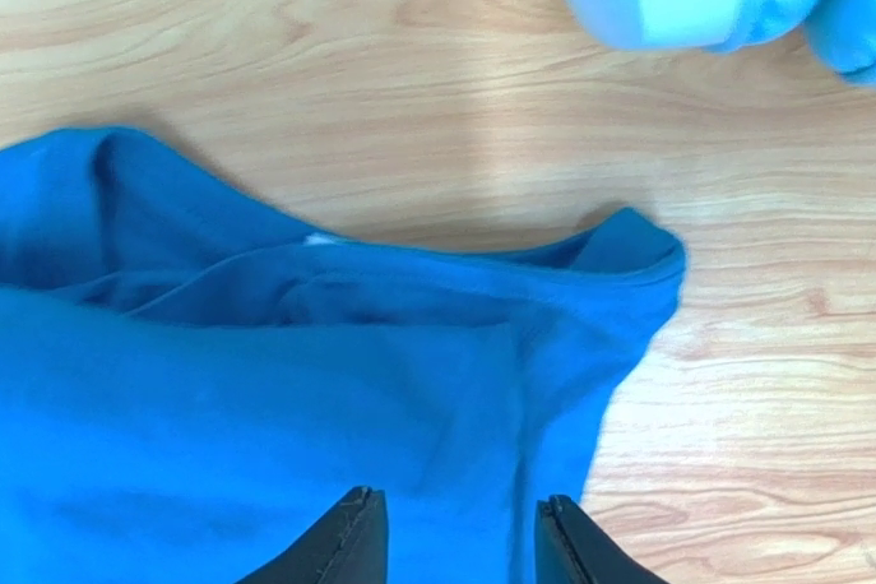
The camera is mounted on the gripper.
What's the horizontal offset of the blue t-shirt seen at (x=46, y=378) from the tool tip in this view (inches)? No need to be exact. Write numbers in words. Four inches left.
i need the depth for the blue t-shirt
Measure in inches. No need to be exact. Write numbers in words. Eight inches.
